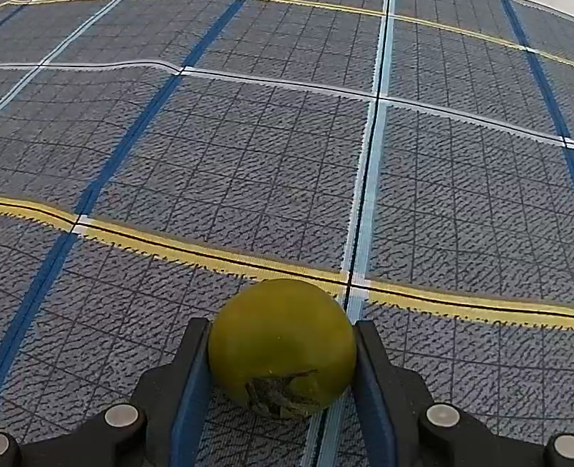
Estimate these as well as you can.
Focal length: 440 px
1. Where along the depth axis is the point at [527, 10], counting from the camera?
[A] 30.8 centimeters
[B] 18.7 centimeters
[A]
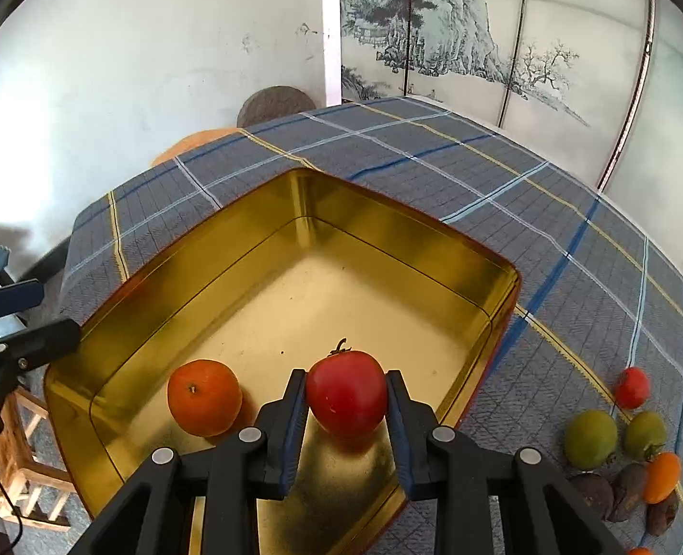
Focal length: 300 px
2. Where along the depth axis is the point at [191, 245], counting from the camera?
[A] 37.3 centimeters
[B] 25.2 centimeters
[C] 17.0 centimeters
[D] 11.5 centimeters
[C]
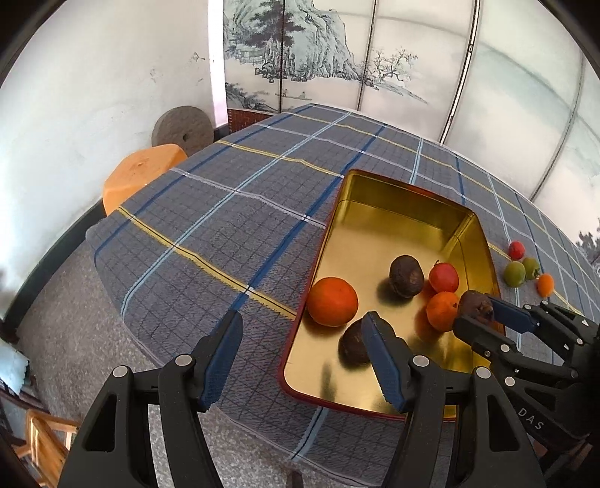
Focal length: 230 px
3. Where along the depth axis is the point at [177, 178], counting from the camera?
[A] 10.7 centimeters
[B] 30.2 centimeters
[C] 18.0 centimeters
[B]
